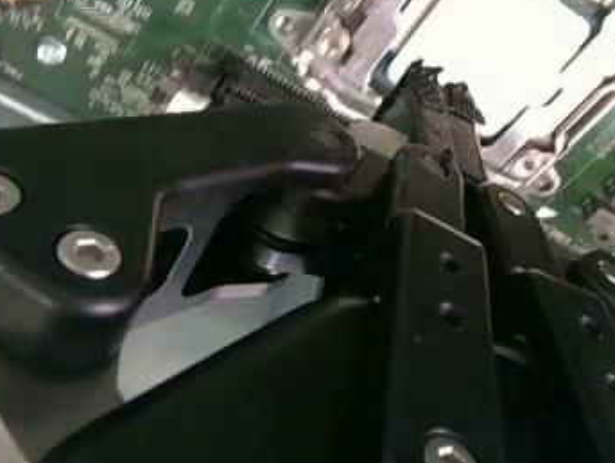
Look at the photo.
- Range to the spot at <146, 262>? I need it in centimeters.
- It's roughly 7.6 centimeters from the lens.
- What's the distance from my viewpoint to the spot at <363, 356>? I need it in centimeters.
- 8.0 centimeters from the camera.
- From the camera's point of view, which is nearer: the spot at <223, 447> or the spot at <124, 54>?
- I'd say the spot at <223, 447>.
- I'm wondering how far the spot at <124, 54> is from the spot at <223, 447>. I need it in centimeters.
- It comes to 16.4 centimeters.
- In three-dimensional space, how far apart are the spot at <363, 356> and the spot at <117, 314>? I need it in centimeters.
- Just about 2.7 centimeters.
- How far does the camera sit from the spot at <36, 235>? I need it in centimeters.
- The spot at <36, 235> sits about 7.2 centimeters away.
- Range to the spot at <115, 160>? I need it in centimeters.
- 8.6 centimeters from the camera.
